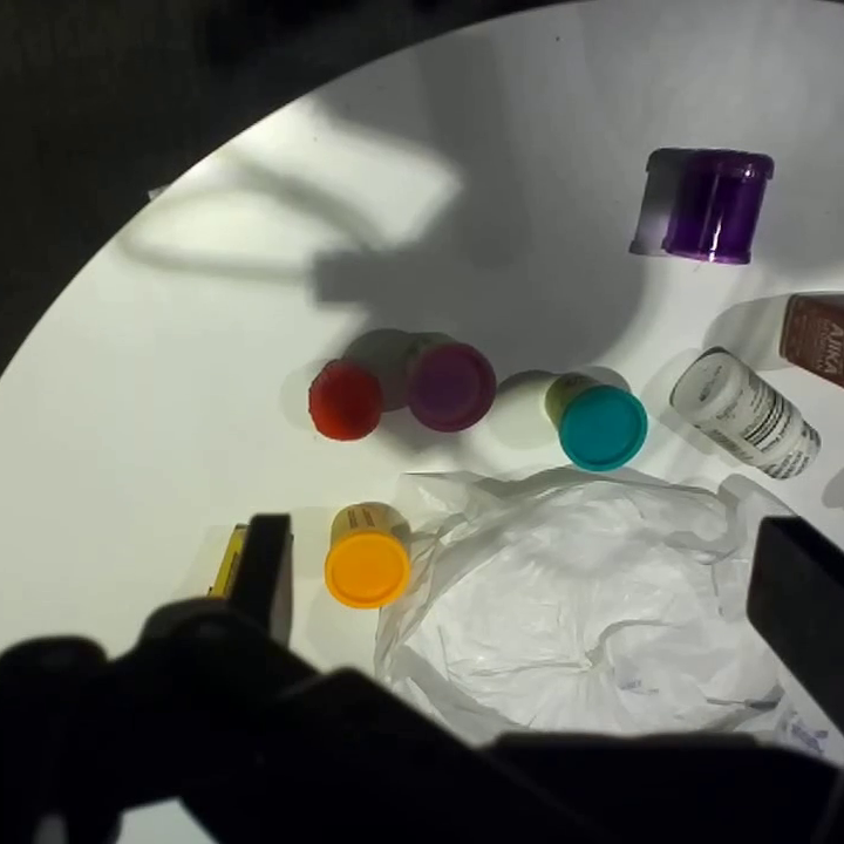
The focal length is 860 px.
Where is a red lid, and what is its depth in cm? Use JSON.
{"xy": [346, 388], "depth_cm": 49.1}
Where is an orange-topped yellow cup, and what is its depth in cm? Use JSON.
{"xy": [367, 566], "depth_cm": 49.9}
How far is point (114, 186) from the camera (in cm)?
125.4
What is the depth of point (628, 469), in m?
0.560
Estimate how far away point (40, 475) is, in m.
0.530
